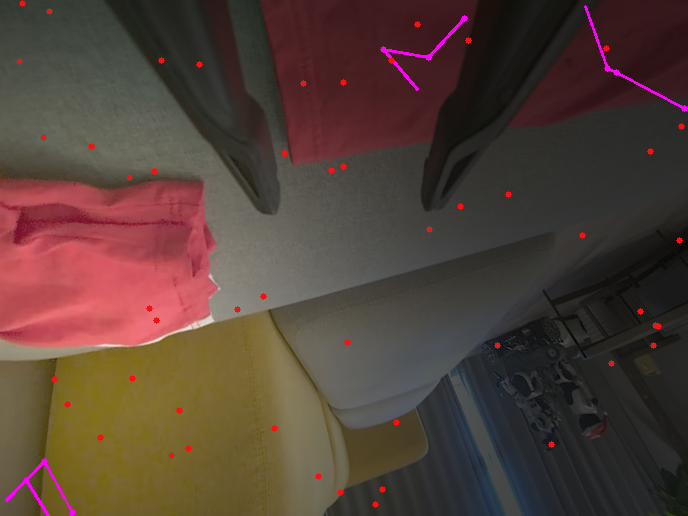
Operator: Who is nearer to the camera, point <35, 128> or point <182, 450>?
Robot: Point <35, 128>
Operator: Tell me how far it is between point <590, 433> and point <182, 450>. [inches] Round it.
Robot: 150 in
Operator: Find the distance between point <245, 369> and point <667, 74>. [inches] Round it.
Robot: 22 in
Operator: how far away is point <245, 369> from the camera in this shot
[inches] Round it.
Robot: 21 in
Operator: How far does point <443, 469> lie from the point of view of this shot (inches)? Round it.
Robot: 129 in
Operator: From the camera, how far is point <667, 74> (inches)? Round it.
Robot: 8 in
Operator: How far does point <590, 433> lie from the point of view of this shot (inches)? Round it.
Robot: 123 in
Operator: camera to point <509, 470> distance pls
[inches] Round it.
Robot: 128 in
